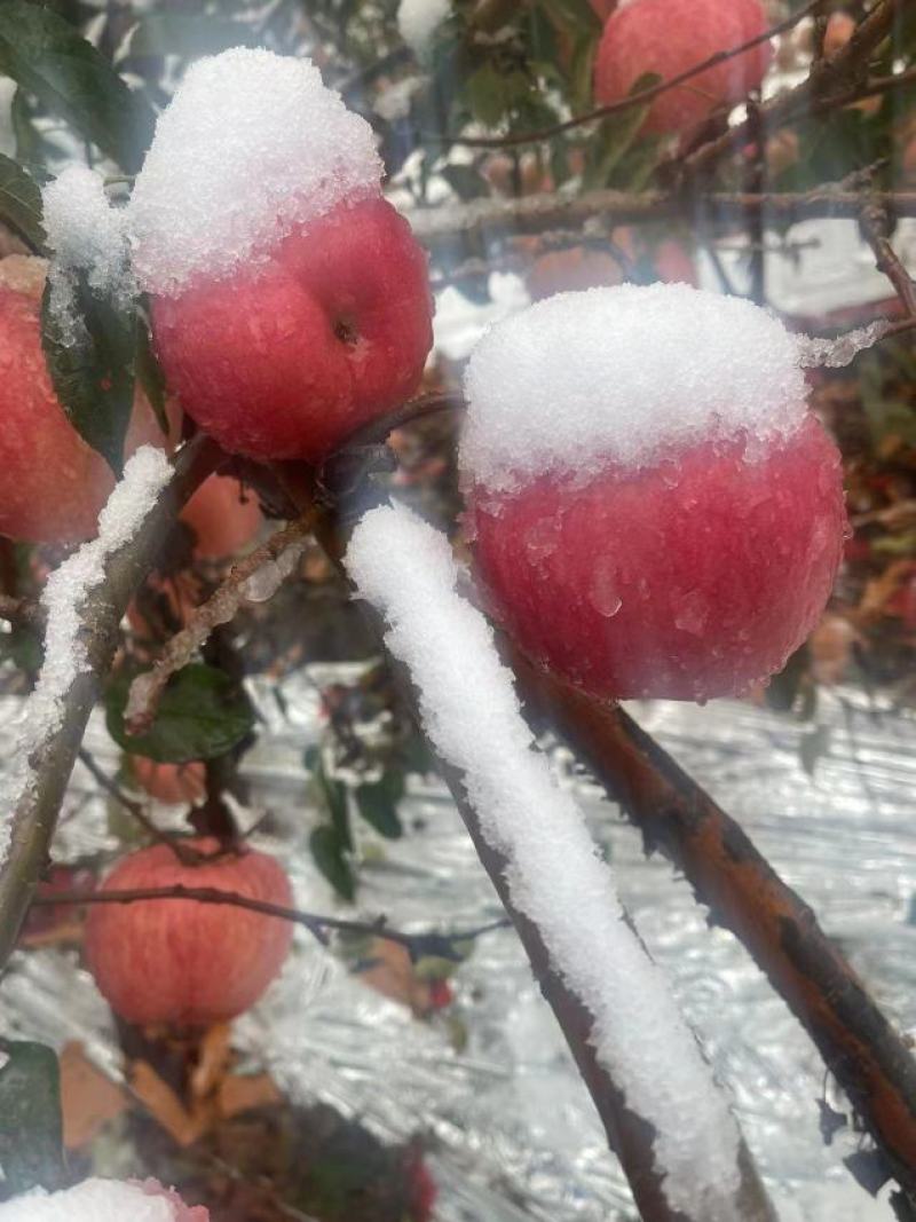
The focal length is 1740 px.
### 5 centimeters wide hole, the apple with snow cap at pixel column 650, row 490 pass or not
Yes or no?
no

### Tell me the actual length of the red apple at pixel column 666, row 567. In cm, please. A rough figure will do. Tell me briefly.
Looks like 8 centimeters.

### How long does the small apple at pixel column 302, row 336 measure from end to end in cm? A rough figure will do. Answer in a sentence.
I'd put the small apple at pixel column 302, row 336 at 7 centimeters.

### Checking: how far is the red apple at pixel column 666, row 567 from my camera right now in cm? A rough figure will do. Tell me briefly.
40 centimeters or so.

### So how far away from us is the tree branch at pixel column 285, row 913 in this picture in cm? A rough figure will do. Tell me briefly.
About 59 centimeters.

